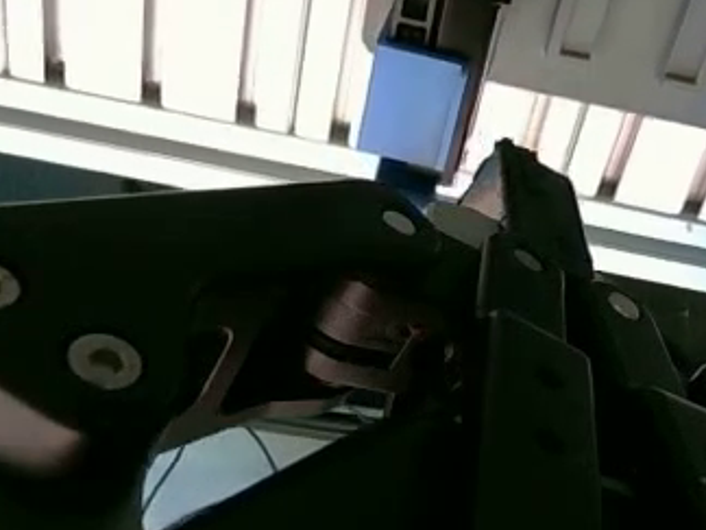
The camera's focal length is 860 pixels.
Q: Along the viewing direction, how far away is pixel 556,35, in cm?
A: 31.9 centimetres
Q: Pixel 637,40 — depth, in cm?
A: 32.1 centimetres
Q: How far off is pixel 611,171 from whoever took this picture, in cm?
A: 36.5 centimetres
Q: Along the viewing direction, how far away is pixel 613,136, in cm?
A: 35.6 centimetres
Q: If I'm looking through this camera, how far away is pixel 192,68, in cm?
A: 36.5 centimetres
Q: Work out how far pixel 637,40 is from pixel 142,46. In cm, please.
A: 19.8 centimetres
